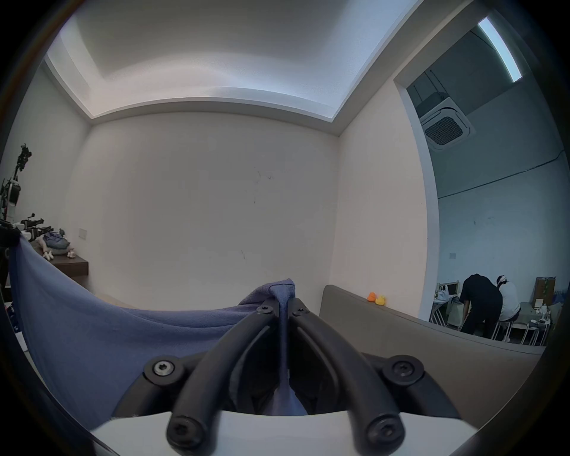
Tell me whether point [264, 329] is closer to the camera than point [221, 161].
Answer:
yes
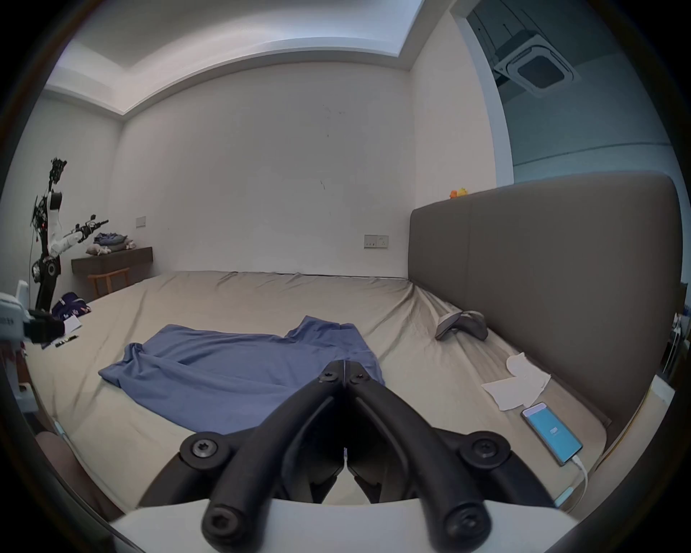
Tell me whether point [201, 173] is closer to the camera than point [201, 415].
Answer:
no
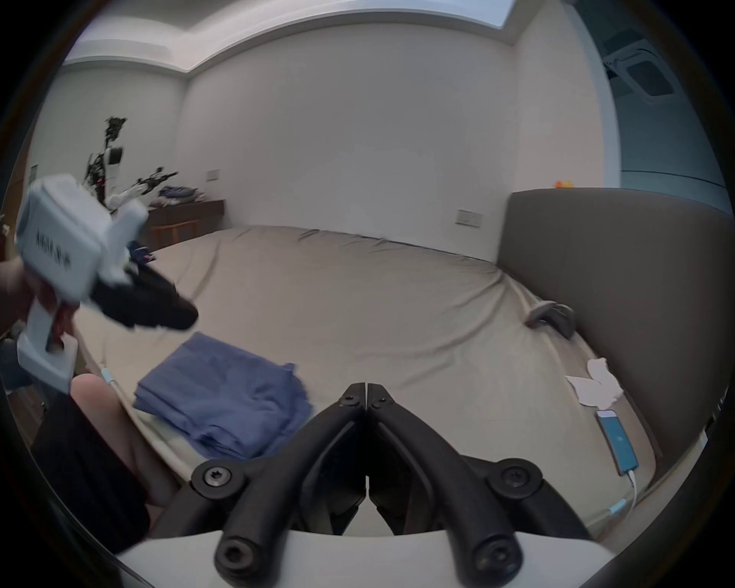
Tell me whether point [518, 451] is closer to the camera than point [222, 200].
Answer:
yes
